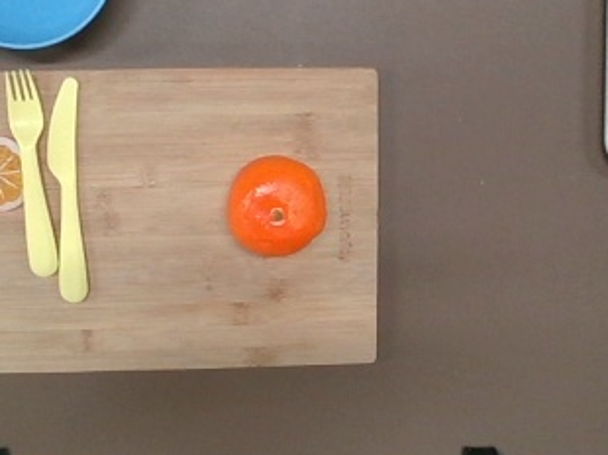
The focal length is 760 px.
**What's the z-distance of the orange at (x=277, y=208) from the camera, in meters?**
0.542 meters from the camera.

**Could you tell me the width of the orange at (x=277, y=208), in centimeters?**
The orange at (x=277, y=208): about 6.9 centimeters.

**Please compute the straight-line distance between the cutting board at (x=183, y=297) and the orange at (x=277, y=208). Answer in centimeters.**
I get 12.0 centimeters.

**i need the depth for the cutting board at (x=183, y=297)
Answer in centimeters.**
Estimated at 60.1 centimeters.

